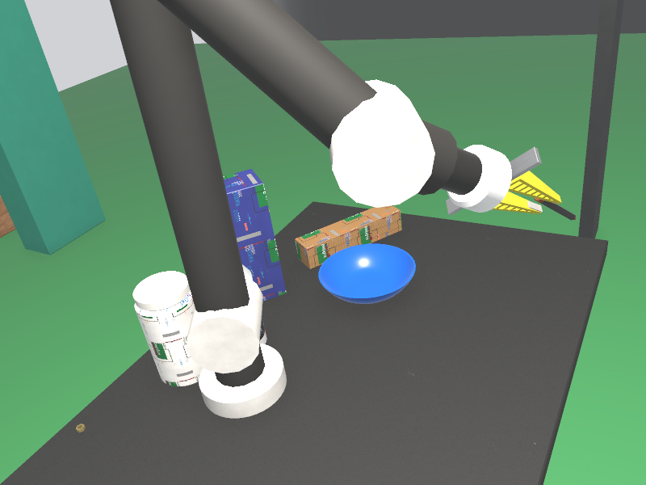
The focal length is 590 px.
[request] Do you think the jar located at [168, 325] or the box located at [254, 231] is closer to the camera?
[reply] jar
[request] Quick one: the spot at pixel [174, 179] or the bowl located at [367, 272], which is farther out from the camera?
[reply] bowl located at [367, 272]
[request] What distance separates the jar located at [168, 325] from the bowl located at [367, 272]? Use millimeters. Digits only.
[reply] 362
